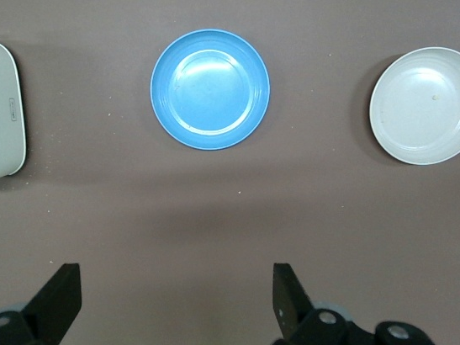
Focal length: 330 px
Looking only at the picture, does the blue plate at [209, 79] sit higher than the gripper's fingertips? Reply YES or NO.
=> YES.
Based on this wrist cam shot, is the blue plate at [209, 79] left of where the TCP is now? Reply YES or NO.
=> NO
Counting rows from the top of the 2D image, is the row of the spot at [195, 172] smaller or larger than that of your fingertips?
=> The row number is smaller for the spot at [195, 172].
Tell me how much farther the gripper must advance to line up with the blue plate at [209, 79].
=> The blue plate at [209, 79] is 16.0in ahead.
